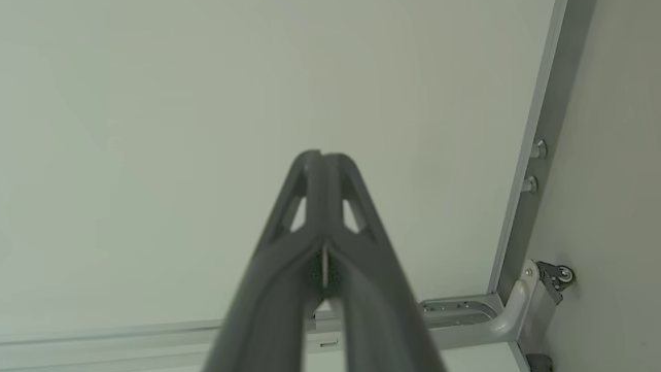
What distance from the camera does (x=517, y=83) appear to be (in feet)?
2.764

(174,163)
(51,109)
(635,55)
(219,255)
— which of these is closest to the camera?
(635,55)

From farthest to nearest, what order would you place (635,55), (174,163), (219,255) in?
1. (219,255)
2. (174,163)
3. (635,55)

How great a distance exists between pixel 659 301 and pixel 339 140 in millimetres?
519

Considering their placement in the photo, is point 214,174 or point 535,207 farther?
point 535,207

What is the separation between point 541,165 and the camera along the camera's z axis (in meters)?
1.014

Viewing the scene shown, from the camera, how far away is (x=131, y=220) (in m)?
0.936

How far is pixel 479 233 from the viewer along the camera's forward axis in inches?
41.56

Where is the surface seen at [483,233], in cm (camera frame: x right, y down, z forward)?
(30.7, 9.4, 105.7)

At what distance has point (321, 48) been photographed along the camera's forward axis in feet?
2.512

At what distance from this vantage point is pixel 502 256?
1.104 meters

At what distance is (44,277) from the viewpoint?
1006mm

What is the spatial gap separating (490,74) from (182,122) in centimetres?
51.3

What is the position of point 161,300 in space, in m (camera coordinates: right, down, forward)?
(-0.358, 0.240, 1.082)

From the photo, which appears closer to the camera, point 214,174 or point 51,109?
point 51,109

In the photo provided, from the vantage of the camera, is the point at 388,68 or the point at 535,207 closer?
the point at 388,68

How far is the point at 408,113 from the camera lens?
85.7 cm

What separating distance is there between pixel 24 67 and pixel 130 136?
19.0cm

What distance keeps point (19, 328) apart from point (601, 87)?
48.24 inches

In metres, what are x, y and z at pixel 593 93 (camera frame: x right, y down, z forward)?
(0.421, -0.149, 0.816)

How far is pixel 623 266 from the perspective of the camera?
810mm

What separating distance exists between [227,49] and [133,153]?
9.96 inches

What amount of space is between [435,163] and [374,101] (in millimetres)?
180
